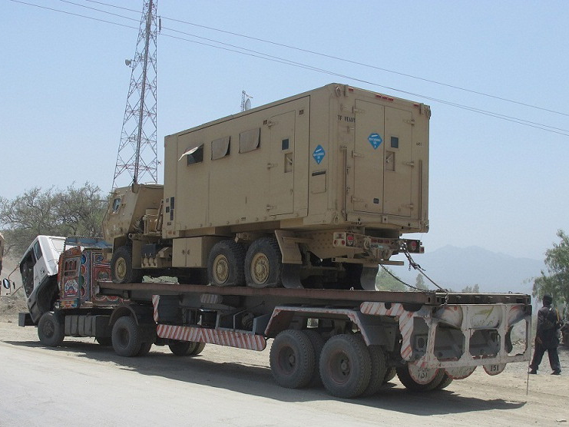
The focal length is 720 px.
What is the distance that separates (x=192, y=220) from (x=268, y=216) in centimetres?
246

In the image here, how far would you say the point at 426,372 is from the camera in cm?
987

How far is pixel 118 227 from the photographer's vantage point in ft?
53.5

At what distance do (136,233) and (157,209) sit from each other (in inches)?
28.1

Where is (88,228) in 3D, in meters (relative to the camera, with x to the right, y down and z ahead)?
(-10.50, 0.80, 38.49)

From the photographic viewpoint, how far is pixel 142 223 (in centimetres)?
1596

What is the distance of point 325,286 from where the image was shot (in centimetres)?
1344

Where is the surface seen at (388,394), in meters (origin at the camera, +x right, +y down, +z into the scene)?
(1.63, 2.83, 11.24)

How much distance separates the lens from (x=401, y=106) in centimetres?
1198

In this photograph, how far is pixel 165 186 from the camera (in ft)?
49.1

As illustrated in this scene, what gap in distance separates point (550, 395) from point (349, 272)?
156 inches

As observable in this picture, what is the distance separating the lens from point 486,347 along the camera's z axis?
34.6 ft

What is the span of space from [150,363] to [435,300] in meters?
7.31

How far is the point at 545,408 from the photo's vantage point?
10225 millimetres

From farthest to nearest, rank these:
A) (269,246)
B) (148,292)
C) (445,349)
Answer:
(148,292) → (269,246) → (445,349)

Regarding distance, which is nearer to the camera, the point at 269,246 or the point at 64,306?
the point at 269,246

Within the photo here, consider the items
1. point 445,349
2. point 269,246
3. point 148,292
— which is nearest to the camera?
point 445,349

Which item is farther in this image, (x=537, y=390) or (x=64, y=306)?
(x=64, y=306)

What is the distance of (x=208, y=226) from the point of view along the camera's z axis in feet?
44.2

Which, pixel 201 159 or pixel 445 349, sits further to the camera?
pixel 201 159

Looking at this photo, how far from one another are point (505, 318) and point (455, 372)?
1.17 meters

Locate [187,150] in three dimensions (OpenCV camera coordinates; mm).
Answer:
(-1928, -1247, 14305)

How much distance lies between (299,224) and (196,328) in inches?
138
